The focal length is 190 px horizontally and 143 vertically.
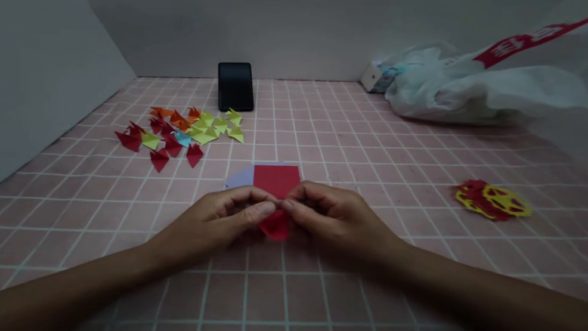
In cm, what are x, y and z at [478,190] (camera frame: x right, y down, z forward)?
(26.9, 4.9, 33.8)

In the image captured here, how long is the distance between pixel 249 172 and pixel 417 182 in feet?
0.862

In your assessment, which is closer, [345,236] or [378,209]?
[345,236]

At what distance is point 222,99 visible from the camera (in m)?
0.380

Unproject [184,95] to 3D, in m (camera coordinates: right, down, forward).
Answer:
(-0.266, -0.225, 0.399)

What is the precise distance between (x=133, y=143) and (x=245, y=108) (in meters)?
0.237

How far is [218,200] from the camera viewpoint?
16.9cm

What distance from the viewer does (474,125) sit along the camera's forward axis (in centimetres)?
47.5

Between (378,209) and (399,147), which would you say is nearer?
(378,209)

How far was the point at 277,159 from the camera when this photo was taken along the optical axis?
31.6 centimetres

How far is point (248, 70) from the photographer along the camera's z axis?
0.407 m

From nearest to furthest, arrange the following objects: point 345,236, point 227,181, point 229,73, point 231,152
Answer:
point 345,236 → point 227,181 → point 231,152 → point 229,73

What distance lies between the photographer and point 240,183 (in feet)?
0.900

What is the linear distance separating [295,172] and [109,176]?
0.925 feet

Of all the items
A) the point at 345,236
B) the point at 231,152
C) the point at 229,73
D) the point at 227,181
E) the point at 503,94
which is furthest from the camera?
the point at 229,73

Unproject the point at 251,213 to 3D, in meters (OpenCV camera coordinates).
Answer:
(-0.040, 0.058, 0.170)

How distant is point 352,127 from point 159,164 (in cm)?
37.7

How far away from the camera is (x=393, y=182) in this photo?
1.074 feet

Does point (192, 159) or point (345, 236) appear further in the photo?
point (192, 159)

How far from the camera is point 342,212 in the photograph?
0.582 ft

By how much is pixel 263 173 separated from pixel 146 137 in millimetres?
235

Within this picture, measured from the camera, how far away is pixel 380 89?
0.502m

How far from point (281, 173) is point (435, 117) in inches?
13.80
